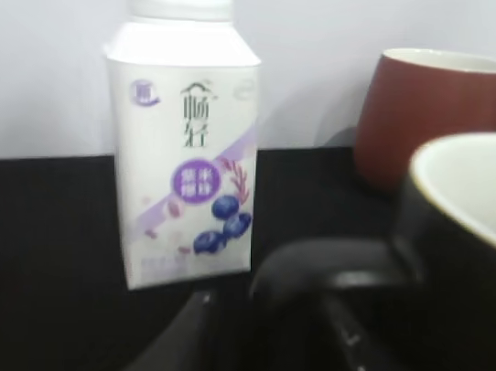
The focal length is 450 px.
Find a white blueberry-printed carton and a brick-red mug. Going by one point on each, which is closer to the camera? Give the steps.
White blueberry-printed carton: pixel (185, 147), depth: about 16.8 cm
Brick-red mug: pixel (436, 110), depth: about 25.2 cm
Comparison: 16.8 < 25.2
Closer: white blueberry-printed carton
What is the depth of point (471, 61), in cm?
30.2
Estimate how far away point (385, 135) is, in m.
0.272
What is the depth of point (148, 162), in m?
0.166
